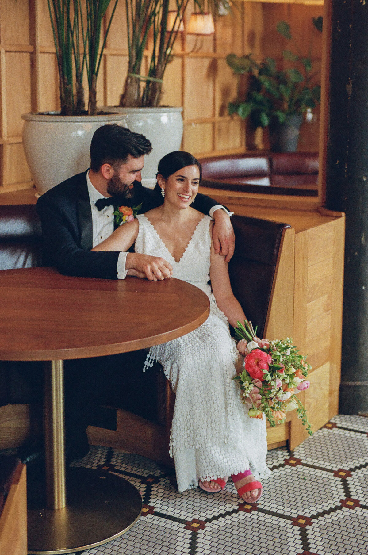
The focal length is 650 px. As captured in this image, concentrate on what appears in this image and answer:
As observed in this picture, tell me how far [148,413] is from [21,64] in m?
2.58

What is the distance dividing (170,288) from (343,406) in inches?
56.1

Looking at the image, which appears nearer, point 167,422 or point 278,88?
point 167,422

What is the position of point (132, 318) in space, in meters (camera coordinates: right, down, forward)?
(-0.15, 0.12, 1.95)

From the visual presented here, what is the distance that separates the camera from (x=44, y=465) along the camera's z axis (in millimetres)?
2312

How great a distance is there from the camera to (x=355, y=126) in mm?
3006

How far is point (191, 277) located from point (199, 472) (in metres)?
0.80

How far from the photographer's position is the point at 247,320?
2.72 meters

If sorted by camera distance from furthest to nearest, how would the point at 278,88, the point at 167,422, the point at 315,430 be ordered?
the point at 278,88, the point at 315,430, the point at 167,422

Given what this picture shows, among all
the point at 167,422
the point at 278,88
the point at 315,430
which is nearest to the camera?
the point at 167,422

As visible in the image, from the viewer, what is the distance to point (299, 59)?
748 cm

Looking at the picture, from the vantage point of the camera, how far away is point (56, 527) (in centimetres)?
220

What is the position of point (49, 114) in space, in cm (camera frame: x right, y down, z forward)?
(-66, -81, 322)

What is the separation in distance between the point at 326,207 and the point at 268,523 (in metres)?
1.56

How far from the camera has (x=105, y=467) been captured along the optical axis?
8.86ft

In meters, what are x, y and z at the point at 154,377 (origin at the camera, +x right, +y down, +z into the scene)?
(-0.12, 0.39, 2.53)

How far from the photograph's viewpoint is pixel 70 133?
3061 millimetres

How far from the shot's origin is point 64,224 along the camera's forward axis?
2717mm

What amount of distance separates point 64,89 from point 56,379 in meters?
1.65

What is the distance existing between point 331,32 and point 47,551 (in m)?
2.51

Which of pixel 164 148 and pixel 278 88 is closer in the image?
pixel 164 148

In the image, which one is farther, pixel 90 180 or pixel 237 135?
pixel 237 135

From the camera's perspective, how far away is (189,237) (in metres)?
2.82
